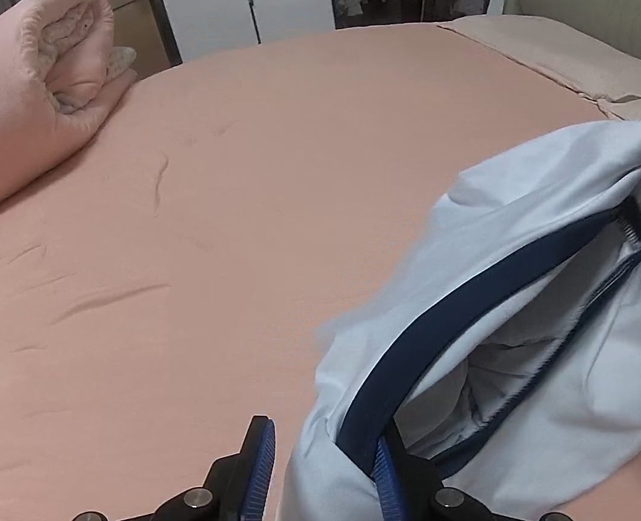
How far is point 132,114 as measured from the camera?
737mm

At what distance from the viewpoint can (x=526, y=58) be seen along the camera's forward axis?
2.335 feet

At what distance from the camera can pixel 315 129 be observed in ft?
1.685

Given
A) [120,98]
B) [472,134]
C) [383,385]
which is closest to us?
[383,385]

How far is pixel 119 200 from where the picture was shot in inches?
18.66

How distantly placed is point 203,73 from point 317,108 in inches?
18.62

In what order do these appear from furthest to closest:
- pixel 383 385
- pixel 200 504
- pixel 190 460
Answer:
pixel 190 460 → pixel 383 385 → pixel 200 504

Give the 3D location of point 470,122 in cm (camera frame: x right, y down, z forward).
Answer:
(21.5, -20.9, 49.3)

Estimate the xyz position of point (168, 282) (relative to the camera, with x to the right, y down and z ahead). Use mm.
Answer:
(-147, 18, 344)

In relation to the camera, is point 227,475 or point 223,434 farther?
point 223,434

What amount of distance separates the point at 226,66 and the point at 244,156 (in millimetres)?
530

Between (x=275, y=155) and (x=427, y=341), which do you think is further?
(x=275, y=155)

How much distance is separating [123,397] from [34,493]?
0.131m

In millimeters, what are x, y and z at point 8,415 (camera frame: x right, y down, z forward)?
(-322, 140, 259)

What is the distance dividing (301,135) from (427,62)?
1.363 feet

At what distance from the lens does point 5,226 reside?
1.737 feet

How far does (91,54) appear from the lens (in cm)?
70.8

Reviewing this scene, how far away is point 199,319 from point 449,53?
815mm

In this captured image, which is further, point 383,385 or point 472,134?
point 472,134

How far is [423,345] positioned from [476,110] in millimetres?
540

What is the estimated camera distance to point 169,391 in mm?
264

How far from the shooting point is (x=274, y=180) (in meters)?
0.433

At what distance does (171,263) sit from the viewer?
362 millimetres
